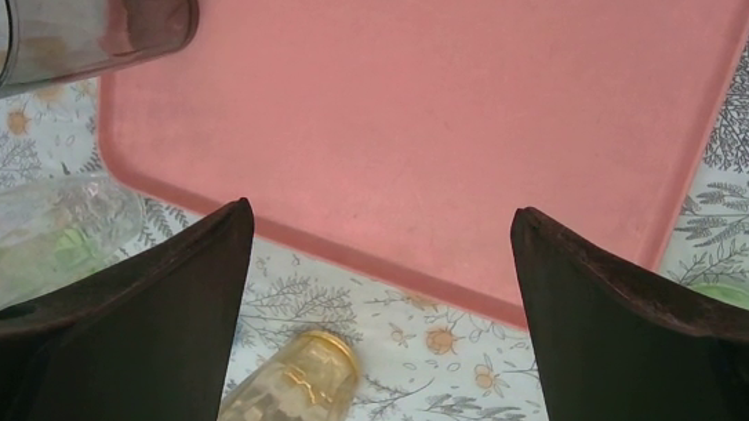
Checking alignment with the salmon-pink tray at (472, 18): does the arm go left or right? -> right
